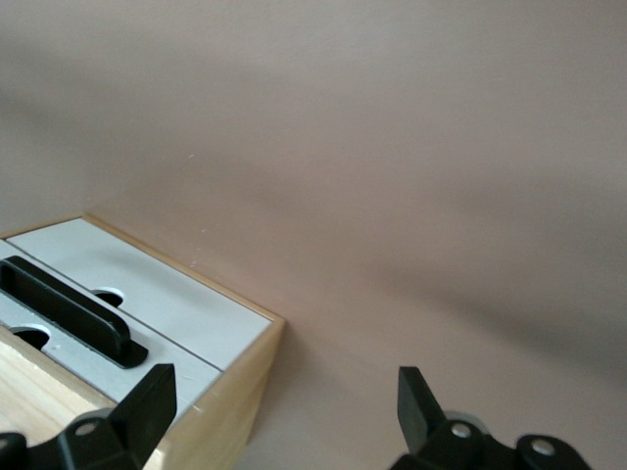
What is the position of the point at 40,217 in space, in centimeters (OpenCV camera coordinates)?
(-43.5, -2.9, 59.2)

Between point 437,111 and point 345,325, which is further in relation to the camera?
point 345,325

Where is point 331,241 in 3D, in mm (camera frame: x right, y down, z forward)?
(17, 5, 408)

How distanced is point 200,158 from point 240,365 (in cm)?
23.7

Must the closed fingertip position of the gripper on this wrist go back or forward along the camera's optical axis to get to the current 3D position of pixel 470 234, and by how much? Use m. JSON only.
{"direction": "forward", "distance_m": 0.186}

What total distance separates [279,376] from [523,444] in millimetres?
433

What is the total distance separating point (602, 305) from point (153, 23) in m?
0.53

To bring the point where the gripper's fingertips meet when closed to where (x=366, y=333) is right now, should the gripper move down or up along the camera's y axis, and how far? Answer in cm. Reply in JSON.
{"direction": "down", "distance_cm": 4.9}

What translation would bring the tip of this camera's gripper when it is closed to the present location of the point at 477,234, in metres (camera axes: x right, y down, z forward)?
(0.160, -0.062, 0.184)

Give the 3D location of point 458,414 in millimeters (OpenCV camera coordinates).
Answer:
(156, 196, 413)

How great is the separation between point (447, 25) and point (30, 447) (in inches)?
14.12

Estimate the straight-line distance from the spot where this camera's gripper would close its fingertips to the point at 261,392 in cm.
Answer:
37.7

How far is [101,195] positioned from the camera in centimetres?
52.4

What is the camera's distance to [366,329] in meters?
0.42

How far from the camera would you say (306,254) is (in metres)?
0.42

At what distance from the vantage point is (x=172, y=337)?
1.279 ft

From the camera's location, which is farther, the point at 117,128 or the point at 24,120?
the point at 24,120

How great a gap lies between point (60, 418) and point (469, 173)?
0.43 m

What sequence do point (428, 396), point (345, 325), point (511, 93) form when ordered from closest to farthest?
point (428, 396) → point (511, 93) → point (345, 325)

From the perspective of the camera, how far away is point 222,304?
1.501 feet

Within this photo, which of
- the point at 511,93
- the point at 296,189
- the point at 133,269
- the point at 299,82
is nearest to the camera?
the point at 511,93

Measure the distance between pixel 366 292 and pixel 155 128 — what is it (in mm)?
316

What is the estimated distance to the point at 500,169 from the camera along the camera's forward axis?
1.064 ft

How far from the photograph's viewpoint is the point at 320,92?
0.36 metres

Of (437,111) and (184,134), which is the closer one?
(437,111)

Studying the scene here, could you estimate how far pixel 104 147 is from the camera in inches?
19.47

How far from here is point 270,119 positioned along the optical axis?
0.39m
